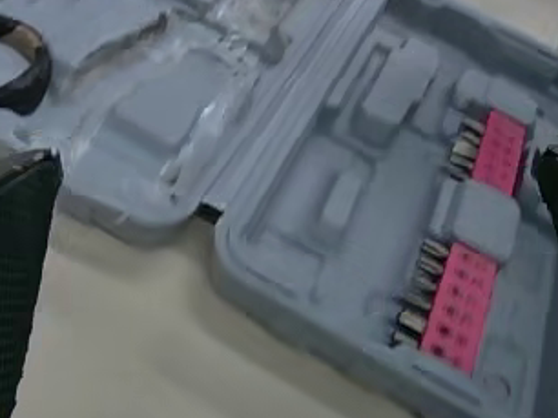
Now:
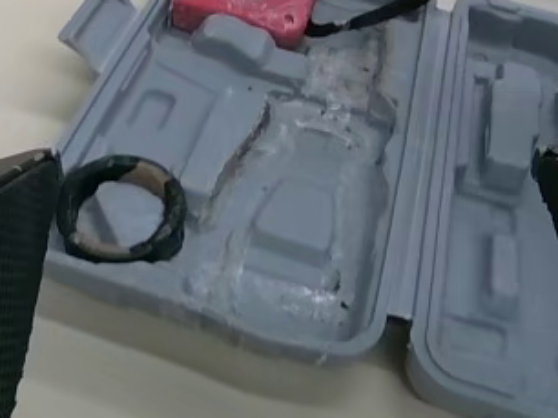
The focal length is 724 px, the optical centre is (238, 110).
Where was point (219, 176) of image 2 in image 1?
[91, 54]
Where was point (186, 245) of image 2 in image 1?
[42, 110]
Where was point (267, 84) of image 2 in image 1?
[173, 1]
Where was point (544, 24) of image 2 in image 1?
[462, 16]
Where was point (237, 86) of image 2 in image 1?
out of view
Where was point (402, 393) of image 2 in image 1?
[202, 285]
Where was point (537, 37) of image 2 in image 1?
[454, 27]
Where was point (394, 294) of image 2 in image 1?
[220, 192]
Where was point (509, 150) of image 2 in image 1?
[384, 106]
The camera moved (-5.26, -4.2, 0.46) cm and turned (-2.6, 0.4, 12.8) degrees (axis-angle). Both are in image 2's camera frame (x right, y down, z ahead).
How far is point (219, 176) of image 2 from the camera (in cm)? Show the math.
Match in image 1: (91, 54)
Lens distortion: small
With the camera's turn undone = (91, 54) rotated by (2.6, -0.4, -12.8) degrees = (73, 56)
Shift in x = 73 − 219 = -146 px
Pixels from centre = 73 − 238 = -165 px
Depth = (focal length × move right − pixels from centre × move ahead) / shift = (724 × (-5.26) − (-165) × 0.46) / (-146) = (-3808.24 − (-75.9)) / (-146) = -3732.34 / (-146) = 25.6 cm
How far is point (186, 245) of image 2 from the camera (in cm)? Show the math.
Match in image 1: (42, 110)
Lens distortion: small
With the camera's turn undone = (42, 110) rotated by (2.6, -0.4, -12.8) degrees = (38, 121)
Shift in x = 38 − 186 = -148 px
Pixels from centre = 38 − 238 = -200 px
Depth = (focal length × move right − pixels from centre × move ahead) / shift = (724 × (-5.26) − (-200) × 0.46) / (-148) = (-3808.24 − (-92)) / (-148) = -3716.24 / (-148) = 25.1 cm
